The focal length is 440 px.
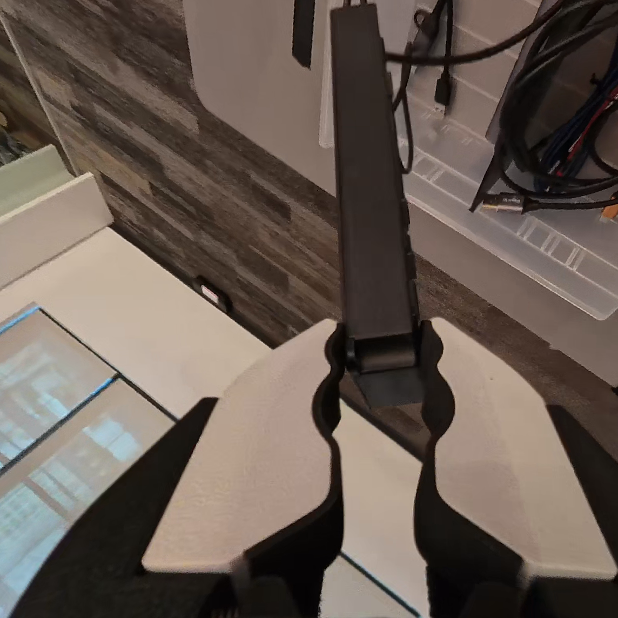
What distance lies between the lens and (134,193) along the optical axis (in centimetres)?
292.1

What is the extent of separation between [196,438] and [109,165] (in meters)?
3.128

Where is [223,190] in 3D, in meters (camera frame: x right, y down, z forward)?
(-0.358, -0.516, 2.197)

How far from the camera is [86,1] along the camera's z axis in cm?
199.9

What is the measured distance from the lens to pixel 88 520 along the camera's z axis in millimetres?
71

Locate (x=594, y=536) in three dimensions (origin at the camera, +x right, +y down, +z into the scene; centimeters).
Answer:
(4.4, 3.5, 5.7)

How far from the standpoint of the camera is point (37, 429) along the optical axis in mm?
2705

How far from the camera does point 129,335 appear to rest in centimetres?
297.7

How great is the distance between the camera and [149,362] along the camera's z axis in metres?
2.873

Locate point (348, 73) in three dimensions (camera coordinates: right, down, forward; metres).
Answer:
(0.018, -0.089, 0.181)

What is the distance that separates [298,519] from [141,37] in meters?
2.179

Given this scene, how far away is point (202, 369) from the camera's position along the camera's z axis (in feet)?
9.367

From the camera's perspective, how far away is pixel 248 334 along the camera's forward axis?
300.5cm

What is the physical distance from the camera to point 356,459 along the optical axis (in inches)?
99.99
